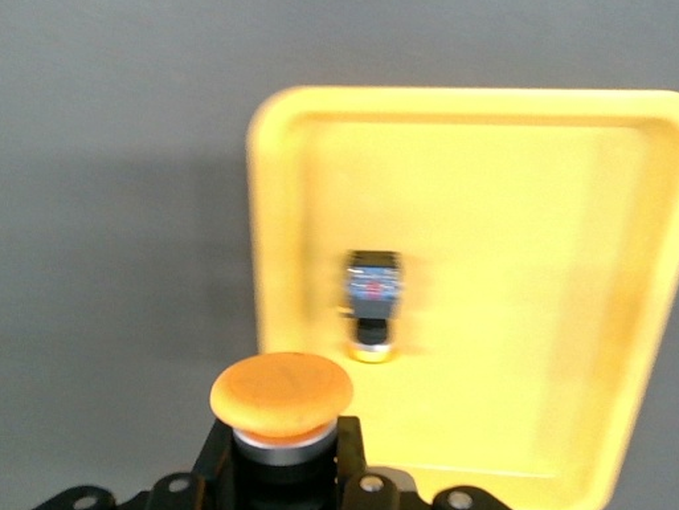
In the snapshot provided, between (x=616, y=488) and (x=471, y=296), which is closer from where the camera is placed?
(x=471, y=296)

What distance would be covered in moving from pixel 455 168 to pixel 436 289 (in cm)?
8.8

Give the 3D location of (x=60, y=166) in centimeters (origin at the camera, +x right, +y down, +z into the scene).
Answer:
(-20.3, -6.5, 36.2)

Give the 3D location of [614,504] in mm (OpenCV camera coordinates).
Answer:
(234, 212, 439)

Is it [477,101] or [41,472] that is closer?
[477,101]

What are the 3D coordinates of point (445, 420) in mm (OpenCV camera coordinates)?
(86, 135, 418)

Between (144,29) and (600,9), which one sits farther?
(144,29)

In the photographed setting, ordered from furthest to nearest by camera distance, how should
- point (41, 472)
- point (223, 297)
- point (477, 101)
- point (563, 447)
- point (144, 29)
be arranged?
point (41, 472) > point (563, 447) > point (223, 297) > point (144, 29) > point (477, 101)

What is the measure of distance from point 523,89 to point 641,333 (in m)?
0.181

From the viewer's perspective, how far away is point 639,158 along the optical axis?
32.9 cm

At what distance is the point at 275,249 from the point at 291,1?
0.503 ft

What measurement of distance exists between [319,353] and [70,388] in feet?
0.758

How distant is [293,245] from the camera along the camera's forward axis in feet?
1.180

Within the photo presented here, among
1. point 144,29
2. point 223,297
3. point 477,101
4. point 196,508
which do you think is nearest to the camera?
point 196,508

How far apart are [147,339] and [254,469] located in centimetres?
31.5

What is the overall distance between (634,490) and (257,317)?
34.6 centimetres

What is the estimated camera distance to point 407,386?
0.408 metres

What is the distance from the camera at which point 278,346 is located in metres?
0.377

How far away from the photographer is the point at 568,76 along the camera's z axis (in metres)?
0.317

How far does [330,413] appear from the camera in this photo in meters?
0.132

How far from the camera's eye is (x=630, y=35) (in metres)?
0.307

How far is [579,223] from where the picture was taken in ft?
1.141

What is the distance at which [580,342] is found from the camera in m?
0.381
